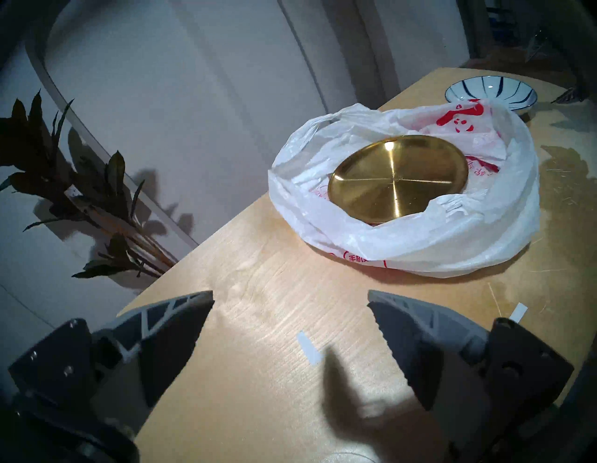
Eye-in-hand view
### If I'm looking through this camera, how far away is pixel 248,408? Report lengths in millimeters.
About 236 mm

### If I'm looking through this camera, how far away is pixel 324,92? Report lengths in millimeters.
About 1718 mm

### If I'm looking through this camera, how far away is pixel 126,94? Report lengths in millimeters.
About 1084 mm

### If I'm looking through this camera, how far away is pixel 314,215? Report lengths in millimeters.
About 299 mm

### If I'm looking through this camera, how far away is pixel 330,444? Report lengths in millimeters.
About 182 mm

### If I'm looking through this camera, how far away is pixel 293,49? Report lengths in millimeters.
About 1311 mm

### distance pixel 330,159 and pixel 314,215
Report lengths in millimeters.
About 204 mm

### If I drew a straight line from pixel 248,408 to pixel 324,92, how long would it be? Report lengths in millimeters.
About 1992 mm

